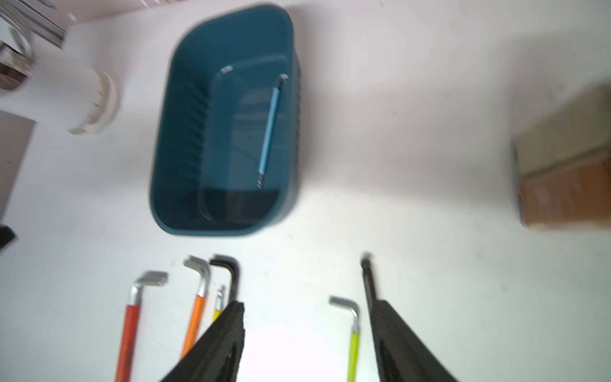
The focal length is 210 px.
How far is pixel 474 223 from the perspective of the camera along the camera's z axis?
0.206m

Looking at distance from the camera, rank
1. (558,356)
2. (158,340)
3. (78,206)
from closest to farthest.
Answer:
(558,356), (158,340), (78,206)

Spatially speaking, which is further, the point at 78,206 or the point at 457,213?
the point at 78,206

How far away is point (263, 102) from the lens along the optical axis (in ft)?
0.969

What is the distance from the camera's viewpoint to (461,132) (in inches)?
8.86

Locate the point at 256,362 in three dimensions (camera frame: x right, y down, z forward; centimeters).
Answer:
(-5.2, 17.6, 23.4)

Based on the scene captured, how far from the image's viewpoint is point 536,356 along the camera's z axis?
0.177m

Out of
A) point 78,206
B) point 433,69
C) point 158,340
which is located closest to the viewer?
point 433,69

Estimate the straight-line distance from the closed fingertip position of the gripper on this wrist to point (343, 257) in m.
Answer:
0.143

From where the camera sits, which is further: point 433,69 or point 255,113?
point 255,113

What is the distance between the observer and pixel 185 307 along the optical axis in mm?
269

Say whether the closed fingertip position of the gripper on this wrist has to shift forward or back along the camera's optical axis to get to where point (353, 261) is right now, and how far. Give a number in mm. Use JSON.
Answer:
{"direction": "forward", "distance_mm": 133}

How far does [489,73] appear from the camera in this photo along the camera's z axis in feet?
0.753

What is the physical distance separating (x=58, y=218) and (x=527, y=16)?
28.06 inches

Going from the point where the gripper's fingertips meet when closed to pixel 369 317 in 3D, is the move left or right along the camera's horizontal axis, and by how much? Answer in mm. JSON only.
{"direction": "right", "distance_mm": 64}

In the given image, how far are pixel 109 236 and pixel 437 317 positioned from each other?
44.3 cm

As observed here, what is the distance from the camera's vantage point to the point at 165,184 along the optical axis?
0.247m

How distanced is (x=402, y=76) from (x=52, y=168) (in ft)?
1.984

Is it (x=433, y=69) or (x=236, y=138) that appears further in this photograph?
(x=236, y=138)

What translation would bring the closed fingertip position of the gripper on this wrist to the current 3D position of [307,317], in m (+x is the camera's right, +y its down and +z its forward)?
(0.003, 0.077, 0.134)

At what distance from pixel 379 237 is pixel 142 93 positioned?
0.437 metres

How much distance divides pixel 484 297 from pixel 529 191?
0.097 metres

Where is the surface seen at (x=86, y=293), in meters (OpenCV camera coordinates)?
(-0.323, 0.143, 0.316)

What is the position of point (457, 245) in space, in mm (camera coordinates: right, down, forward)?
(148, 50, 207)

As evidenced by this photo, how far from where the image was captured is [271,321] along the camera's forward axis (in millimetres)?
238

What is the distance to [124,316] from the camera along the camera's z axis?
11.45 inches

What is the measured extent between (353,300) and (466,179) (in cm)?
16.2
